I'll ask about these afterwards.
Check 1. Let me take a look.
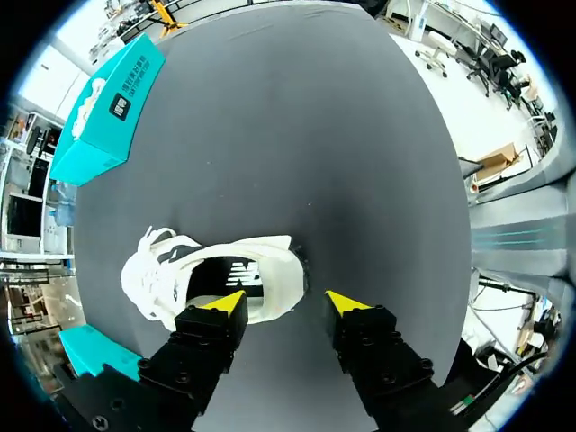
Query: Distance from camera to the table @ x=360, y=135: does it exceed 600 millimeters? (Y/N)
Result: N
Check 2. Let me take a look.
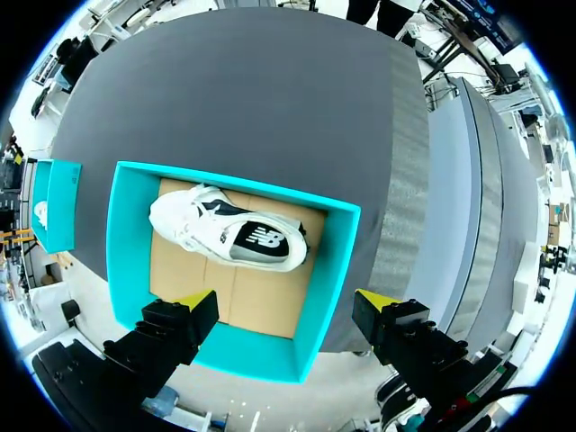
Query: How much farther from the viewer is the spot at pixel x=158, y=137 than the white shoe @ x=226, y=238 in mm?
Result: Depth-wise, the spot at pixel x=158, y=137 exceeds the white shoe @ x=226, y=238 by 105 millimeters.
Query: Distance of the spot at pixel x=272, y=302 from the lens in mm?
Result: The estimated depth of the spot at pixel x=272, y=302 from the camera is 358 millimeters.
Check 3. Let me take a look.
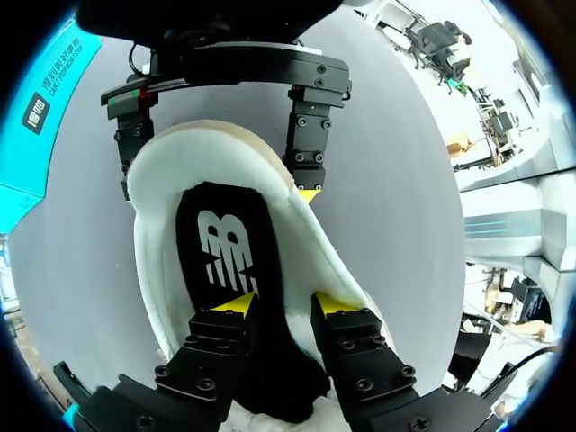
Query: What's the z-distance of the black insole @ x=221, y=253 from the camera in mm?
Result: From the viewpoint of this photo, the black insole @ x=221, y=253 is 113 millimeters away.
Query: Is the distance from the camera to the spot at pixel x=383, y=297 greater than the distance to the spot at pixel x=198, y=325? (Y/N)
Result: Y
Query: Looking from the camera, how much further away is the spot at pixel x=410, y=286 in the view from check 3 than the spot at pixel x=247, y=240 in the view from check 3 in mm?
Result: From the viewpoint, the spot at pixel x=410, y=286 in the view from check 3 is farther than the spot at pixel x=247, y=240 in the view from check 3 by approximately 77 millimeters.
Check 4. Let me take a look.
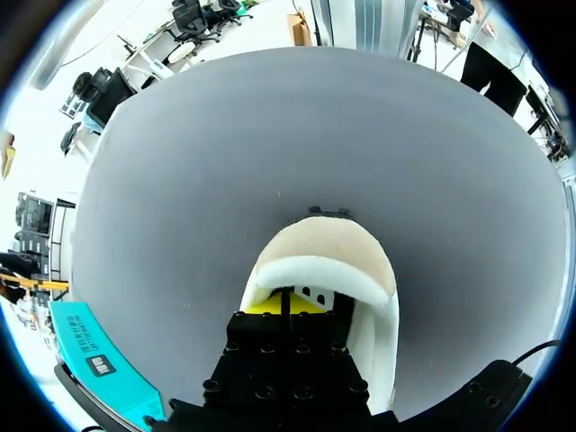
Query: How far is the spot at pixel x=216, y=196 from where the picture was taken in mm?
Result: The z-distance from the camera to the spot at pixel x=216, y=196 is 201 millimeters.
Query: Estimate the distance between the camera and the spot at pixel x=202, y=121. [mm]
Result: Along the camera's viewing axis, the spot at pixel x=202, y=121 is 236 millimeters out.
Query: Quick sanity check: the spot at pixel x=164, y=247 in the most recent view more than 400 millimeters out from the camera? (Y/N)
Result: N
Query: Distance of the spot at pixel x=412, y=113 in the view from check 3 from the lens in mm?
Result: Looking through the camera, the spot at pixel x=412, y=113 in the view from check 3 is about 225 millimeters away.
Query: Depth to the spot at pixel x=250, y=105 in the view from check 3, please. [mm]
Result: Along the camera's viewing axis, the spot at pixel x=250, y=105 in the view from check 3 is 162 millimeters out.
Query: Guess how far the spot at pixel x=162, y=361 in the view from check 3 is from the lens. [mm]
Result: Along the camera's viewing axis, the spot at pixel x=162, y=361 in the view from check 3 is 120 millimeters out.
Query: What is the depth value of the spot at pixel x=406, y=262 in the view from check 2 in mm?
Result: The camera's distance to the spot at pixel x=406, y=262 in the view from check 2 comes out to 373 millimeters.
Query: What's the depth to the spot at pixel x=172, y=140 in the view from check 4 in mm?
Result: Measured from the camera, the spot at pixel x=172, y=140 in the view from check 4 is 245 millimeters away.
